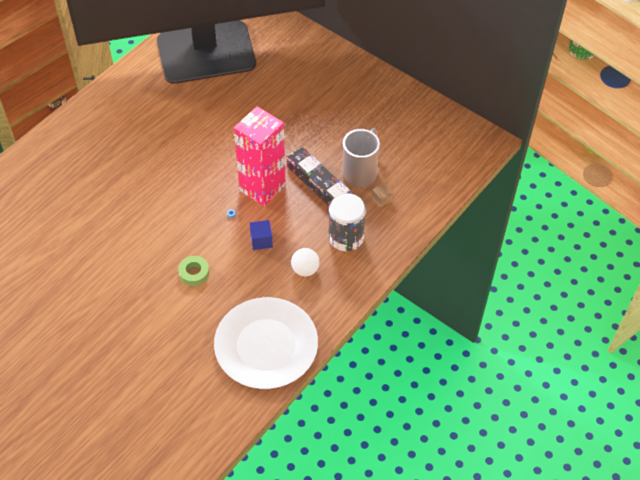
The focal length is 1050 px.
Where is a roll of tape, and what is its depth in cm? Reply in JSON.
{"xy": [193, 263], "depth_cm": 215.6}
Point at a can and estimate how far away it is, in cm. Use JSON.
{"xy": [346, 222], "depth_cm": 210.1}
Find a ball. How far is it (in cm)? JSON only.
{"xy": [305, 262], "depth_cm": 211.2}
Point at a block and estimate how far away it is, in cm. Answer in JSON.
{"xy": [382, 195], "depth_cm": 223.5}
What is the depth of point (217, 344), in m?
2.046
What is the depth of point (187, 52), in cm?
249.9
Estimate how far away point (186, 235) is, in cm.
221.1
